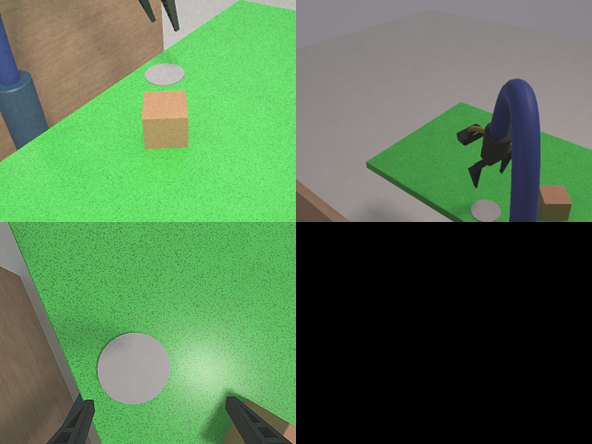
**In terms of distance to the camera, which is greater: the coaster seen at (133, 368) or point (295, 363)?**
Point (295, 363)

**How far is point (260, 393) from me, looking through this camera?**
0.268 m

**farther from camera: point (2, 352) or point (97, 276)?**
Point (2, 352)

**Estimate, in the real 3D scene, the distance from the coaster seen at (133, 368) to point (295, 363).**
0.227 m

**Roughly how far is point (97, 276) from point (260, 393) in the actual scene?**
0.262 m

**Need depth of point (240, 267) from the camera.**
0.254 m

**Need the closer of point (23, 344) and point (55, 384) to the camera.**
Point (23, 344)

